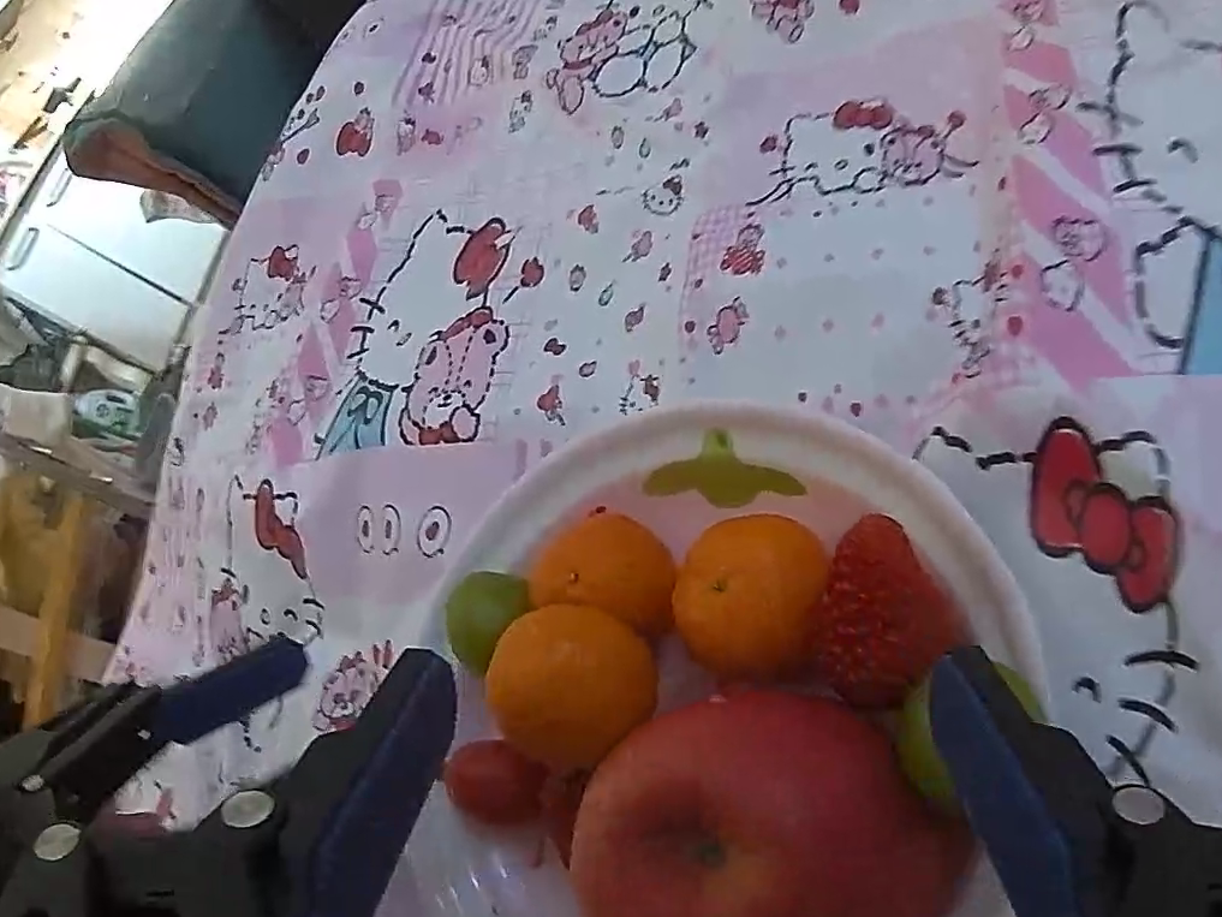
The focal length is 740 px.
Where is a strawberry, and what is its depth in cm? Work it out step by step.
Pixel: (878, 614)
Edges: (813, 673), (925, 565)
Apparent size = sqrt((925 - 813)^2 + (673 - 565)^2) = 156 px
Actual size ≈ 3.5 cm
Depth = focal length * actual size / apparent size = 740 * 3.5 / 156 = 16.6 cm
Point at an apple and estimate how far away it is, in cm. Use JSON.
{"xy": [770, 855], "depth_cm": 12.2}
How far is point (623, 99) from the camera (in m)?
0.31
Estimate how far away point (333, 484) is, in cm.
29.1
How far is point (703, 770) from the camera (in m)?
0.14
